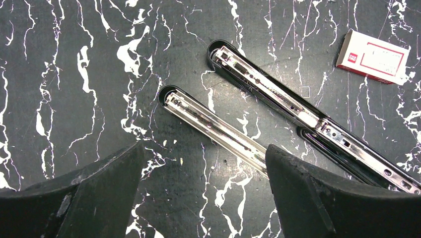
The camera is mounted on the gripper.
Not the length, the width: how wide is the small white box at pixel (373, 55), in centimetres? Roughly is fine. 4 centimetres
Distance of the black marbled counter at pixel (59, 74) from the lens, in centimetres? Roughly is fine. 24 centimetres
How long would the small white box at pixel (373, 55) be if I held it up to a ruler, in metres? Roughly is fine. 0.07 metres
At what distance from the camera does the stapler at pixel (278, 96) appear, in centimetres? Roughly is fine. 22 centimetres
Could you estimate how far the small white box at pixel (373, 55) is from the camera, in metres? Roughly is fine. 0.23 metres
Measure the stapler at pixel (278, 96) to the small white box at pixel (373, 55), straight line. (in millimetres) 121 millimetres
